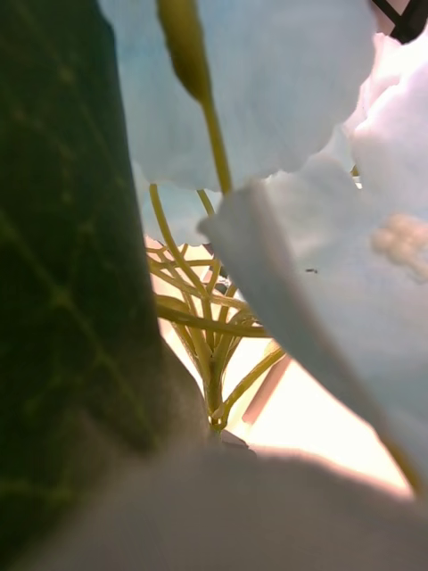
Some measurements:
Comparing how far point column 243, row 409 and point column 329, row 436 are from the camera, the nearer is point column 329, row 436.
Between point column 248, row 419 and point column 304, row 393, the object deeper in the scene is point column 248, row 419.
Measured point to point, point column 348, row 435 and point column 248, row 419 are 8.5 inches apart.
